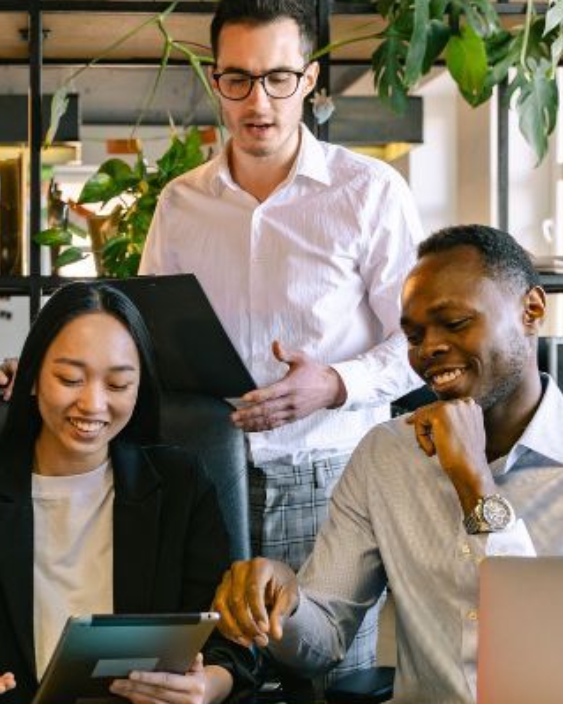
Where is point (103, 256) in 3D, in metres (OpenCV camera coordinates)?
(-0.41, -0.22, 3.36)

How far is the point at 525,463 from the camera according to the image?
1937 millimetres

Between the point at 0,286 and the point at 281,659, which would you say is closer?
the point at 281,659

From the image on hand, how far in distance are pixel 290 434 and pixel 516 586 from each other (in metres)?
1.24

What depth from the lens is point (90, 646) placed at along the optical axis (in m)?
1.52

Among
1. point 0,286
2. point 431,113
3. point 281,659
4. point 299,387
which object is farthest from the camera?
point 431,113

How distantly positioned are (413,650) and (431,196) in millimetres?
10357

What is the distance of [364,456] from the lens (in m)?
2.06

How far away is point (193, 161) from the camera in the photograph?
3.34 m

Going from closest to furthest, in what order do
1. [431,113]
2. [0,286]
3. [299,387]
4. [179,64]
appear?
[299,387]
[0,286]
[179,64]
[431,113]

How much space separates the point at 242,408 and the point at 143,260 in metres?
0.60

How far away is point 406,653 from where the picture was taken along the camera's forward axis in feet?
6.40

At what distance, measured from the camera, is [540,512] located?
191 centimetres

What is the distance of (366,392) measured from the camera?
2424 millimetres

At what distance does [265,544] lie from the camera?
8.23 ft

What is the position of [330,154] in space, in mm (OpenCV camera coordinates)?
(89, -357, 2651)

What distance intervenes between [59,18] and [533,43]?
43.4 inches

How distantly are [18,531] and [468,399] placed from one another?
0.64 metres

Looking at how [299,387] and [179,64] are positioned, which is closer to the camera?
[299,387]

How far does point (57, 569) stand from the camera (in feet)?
6.69

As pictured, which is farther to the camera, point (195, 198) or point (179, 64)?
point (179, 64)

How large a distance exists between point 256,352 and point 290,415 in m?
0.31

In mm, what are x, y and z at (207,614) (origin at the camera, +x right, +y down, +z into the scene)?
(-76, 271, 1503)
